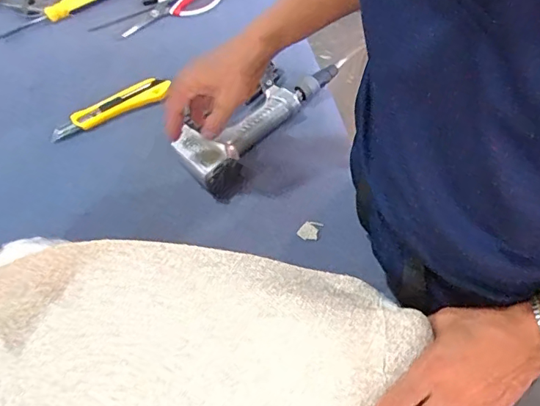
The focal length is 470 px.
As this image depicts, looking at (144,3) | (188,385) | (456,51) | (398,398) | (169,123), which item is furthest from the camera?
(144,3)

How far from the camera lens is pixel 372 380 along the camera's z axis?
0.389 metres

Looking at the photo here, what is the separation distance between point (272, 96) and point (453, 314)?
0.384 meters

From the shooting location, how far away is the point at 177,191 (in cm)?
63.2

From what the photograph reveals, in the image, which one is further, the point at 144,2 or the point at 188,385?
the point at 144,2

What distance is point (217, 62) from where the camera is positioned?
478 mm

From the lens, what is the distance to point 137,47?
75.2 cm

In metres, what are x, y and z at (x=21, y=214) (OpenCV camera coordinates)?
(-0.309, 0.009, 0.666)

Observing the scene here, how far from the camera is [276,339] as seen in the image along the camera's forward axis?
0.395 meters

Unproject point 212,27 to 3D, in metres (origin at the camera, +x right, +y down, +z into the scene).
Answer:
(-0.094, -0.295, 0.785)

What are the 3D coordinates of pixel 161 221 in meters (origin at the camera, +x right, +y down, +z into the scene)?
(-0.128, 0.019, 0.616)

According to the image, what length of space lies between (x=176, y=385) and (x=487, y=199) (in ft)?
0.931

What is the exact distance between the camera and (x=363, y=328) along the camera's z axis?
394 mm

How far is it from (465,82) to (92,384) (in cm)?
37.8

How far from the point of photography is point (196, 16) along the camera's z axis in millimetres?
782

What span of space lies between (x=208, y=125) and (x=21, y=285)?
8.59 inches

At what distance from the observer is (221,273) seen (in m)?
0.406

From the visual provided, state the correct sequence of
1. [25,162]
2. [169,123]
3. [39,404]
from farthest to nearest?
[25,162], [169,123], [39,404]

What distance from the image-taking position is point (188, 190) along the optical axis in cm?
62.8

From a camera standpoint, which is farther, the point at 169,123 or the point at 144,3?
the point at 144,3

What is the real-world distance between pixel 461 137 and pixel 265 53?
0.270m

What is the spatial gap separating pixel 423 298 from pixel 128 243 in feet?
0.868

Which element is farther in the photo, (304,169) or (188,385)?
(304,169)
